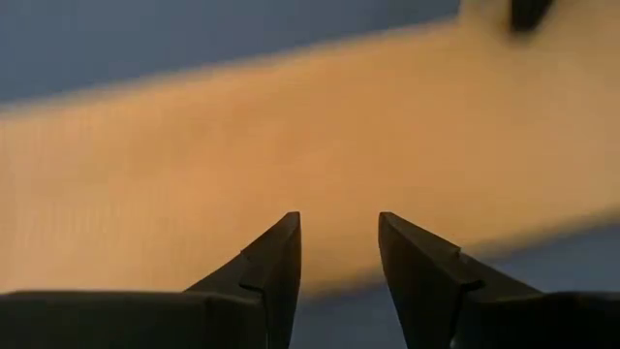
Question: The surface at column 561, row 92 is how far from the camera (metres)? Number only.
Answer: 0.178

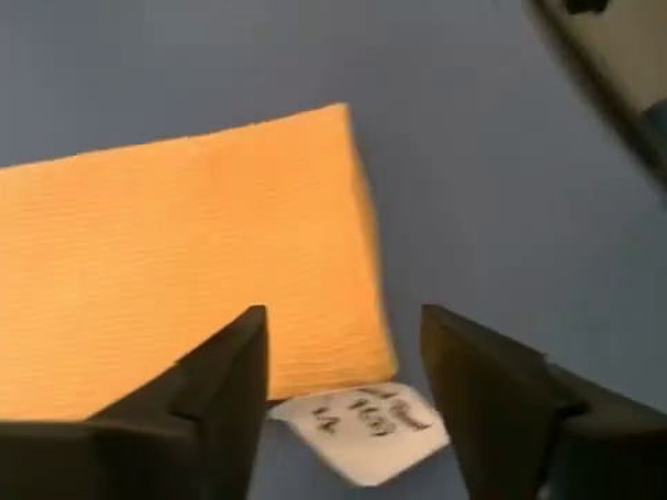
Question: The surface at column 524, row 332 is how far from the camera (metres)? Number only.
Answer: 0.157

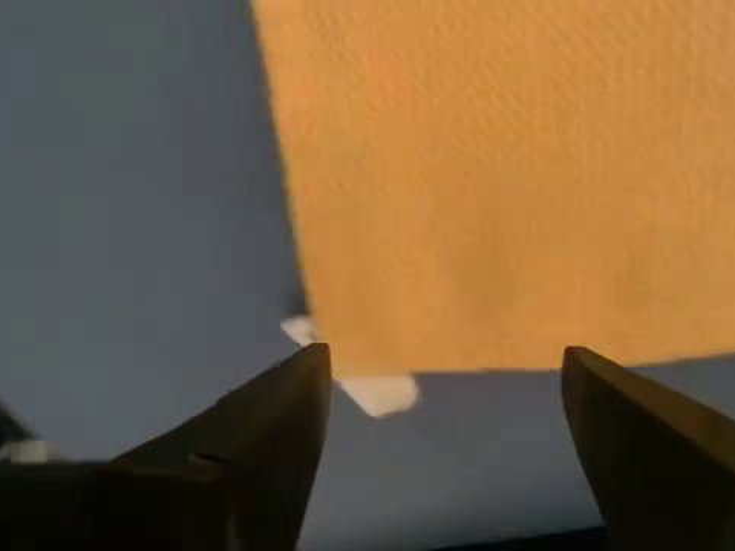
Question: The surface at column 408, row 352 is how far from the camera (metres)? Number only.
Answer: 0.169

